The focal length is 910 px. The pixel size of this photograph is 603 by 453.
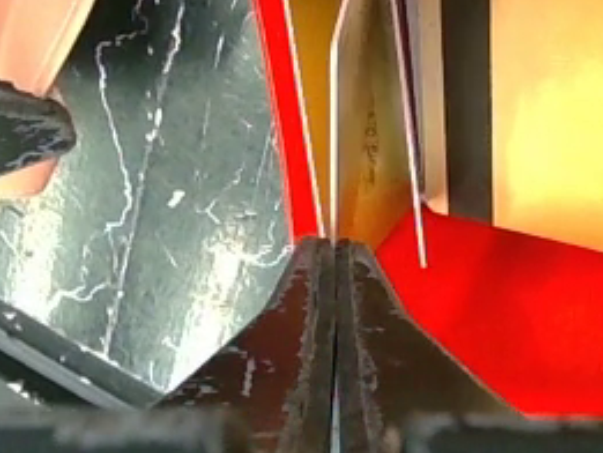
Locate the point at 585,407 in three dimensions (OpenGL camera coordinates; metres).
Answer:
(0.058, -0.036, -0.184)

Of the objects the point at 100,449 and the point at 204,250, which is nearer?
the point at 100,449

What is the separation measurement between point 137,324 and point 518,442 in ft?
1.05

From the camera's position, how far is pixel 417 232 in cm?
22.6

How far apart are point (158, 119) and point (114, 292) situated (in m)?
0.08

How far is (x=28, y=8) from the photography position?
242 millimetres

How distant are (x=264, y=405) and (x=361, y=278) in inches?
1.63

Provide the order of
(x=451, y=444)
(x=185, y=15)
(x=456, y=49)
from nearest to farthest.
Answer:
(x=451, y=444) → (x=456, y=49) → (x=185, y=15)

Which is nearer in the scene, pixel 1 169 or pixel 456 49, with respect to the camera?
pixel 1 169

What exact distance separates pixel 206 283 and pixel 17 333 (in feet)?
0.35

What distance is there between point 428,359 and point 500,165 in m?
0.13

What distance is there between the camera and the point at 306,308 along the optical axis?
110 millimetres

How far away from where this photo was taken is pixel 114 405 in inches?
14.85

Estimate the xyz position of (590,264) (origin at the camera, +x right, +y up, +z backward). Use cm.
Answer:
(7.0, -0.9, -21.7)

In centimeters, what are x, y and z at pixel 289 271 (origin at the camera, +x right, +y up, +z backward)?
(-0.1, -0.6, -12.5)

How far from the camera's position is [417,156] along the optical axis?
22.7cm

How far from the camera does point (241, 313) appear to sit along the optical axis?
318mm

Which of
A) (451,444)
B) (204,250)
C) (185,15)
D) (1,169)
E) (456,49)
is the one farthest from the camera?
(204,250)

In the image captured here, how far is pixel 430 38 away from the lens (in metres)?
0.21

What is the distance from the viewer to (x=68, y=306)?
35.8 centimetres

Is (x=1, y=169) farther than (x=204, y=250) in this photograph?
No

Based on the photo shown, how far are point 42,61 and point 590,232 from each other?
14.5cm

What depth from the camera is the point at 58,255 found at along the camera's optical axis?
345mm
